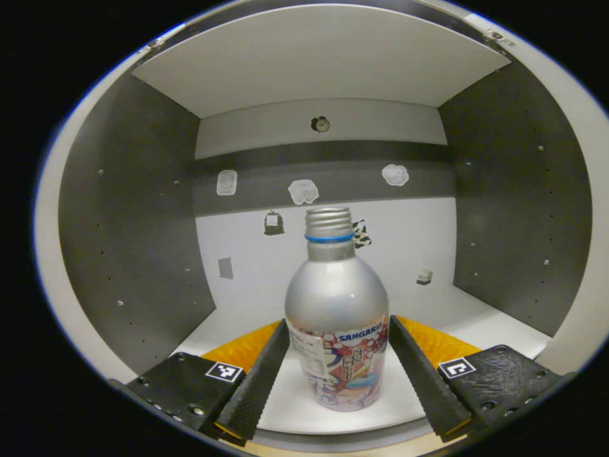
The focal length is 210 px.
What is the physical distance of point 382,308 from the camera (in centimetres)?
9.4

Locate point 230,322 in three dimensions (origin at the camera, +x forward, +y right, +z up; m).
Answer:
(0.305, -0.137, -0.183)

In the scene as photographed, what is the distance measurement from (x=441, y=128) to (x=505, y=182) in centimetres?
19.6

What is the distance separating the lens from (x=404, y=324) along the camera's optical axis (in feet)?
0.387

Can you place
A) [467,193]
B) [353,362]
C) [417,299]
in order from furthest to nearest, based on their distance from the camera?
[417,299]
[467,193]
[353,362]

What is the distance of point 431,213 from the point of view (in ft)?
0.988

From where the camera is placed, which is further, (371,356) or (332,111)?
(332,111)

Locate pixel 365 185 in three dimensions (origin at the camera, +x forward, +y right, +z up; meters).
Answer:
(0.304, 0.094, 0.079)

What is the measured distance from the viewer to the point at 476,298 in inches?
9.23

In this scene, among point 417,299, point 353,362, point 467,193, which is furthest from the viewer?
point 417,299

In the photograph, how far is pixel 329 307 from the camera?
89 millimetres

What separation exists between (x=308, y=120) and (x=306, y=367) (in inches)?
14.49

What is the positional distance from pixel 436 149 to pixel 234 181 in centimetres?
36.4

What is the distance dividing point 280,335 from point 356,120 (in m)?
0.359

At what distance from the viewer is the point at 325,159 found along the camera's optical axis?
0.304m

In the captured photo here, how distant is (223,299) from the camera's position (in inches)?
13.44

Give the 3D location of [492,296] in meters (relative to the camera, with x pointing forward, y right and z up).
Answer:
(0.192, 0.281, -0.121)

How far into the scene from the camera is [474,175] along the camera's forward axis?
0.757 feet

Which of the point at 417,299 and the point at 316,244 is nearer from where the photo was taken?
the point at 316,244

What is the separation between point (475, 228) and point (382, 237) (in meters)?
0.165

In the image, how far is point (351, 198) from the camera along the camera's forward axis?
0.307m

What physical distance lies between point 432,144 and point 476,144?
9.2cm

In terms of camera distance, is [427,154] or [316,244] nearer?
[316,244]
